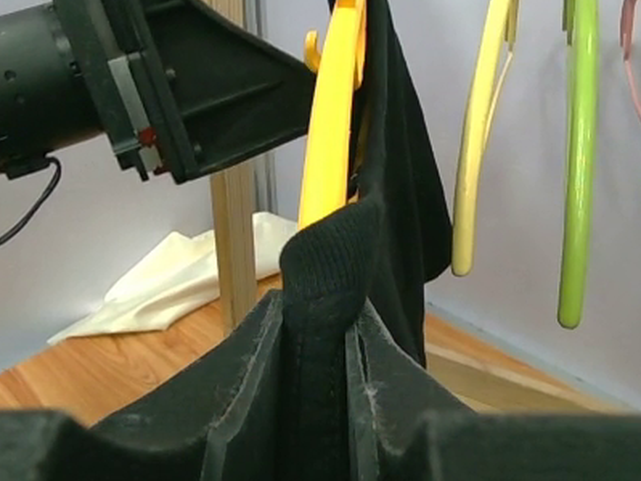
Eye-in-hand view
**Question:** distance from camera to point (219,68)? Roughly is fine.
**Answer:** 10 inches

**Question:** Work out how far point (622,179) is from the camera's viewpoint. Roughly is fine.
**Answer:** 25 inches

**Question:** How far off is point (436,50) from whoever took this picture? Roughly is fine.
**Answer:** 29 inches

